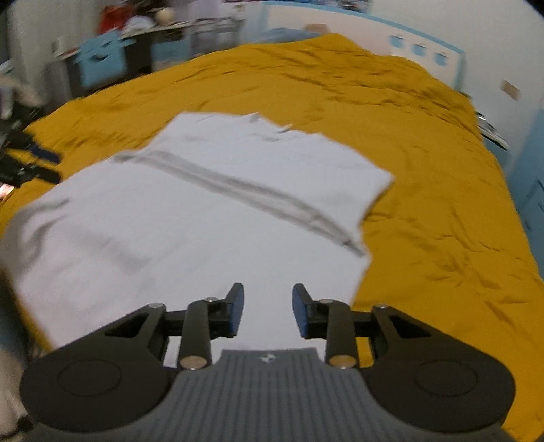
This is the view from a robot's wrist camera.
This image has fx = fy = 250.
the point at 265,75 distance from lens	969 mm
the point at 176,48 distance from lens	1620 mm
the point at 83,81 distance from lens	1353 mm
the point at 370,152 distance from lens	524 mm
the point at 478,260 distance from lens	323 mm
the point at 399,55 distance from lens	1296 mm
